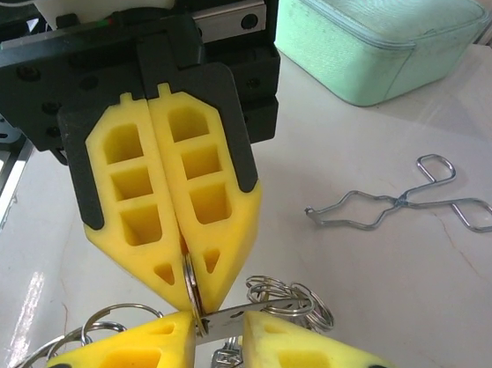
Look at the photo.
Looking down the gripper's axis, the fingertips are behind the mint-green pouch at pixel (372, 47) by 36.7 centimeters.
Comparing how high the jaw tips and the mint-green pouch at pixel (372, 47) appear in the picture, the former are lower.
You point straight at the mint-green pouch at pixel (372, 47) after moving 17.6 centimeters to the right and 5.7 centimeters up.
